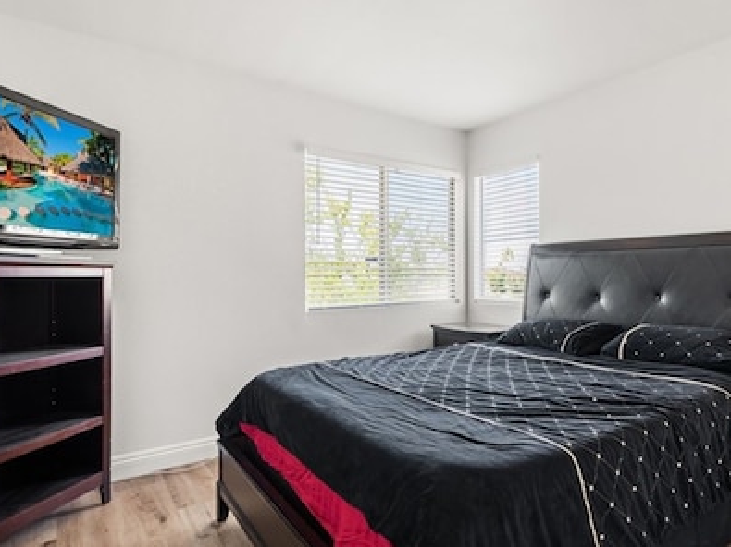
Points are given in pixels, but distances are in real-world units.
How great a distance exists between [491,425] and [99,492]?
2290 millimetres

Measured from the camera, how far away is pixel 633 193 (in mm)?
2996

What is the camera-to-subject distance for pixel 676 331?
2294 mm

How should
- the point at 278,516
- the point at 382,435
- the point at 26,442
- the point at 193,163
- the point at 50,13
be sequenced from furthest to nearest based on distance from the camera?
1. the point at 193,163
2. the point at 50,13
3. the point at 26,442
4. the point at 278,516
5. the point at 382,435

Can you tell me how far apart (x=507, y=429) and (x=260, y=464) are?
1.11 meters

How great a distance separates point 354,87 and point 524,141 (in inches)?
56.0

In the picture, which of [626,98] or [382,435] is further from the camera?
[626,98]

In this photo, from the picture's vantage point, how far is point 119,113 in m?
2.93

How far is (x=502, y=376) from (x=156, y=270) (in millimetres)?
2079

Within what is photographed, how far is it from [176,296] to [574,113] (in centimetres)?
296

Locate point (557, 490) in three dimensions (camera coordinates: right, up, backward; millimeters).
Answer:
(470, -527, -1130)

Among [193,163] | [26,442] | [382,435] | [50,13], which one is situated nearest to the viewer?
[382,435]

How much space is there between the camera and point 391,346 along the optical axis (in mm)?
3929

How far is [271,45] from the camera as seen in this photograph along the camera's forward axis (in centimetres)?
285

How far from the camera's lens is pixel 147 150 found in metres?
2.99

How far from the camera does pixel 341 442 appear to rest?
145 centimetres

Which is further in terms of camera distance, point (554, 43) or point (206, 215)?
point (206, 215)

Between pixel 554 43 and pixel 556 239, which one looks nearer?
pixel 554 43

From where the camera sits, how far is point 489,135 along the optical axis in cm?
413

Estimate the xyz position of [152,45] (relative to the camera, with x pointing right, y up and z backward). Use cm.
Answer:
(-119, 130, -294)

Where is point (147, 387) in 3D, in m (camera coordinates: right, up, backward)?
(-1.24, -0.66, -2.98)

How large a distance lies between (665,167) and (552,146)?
91 centimetres

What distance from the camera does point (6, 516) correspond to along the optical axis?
211cm
